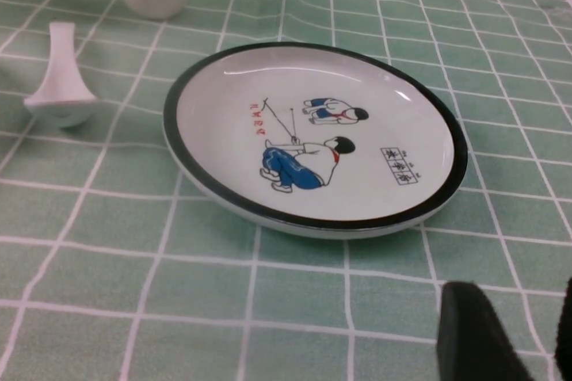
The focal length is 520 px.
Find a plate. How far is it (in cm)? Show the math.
Pixel: (316, 141)
Opposite edges: (164, 112), (465, 169)
Size in the image = sqrt((465 - 164)**2 + (169 - 112)**2) = 306 px
Actual size ~ 18.9 cm
Distance from the camera = focal length * actual size / size in the image = 520 * 18.9 / 306 = 32.1 cm
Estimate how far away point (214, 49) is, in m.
0.420
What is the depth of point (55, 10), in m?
0.420
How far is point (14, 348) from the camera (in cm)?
21.8
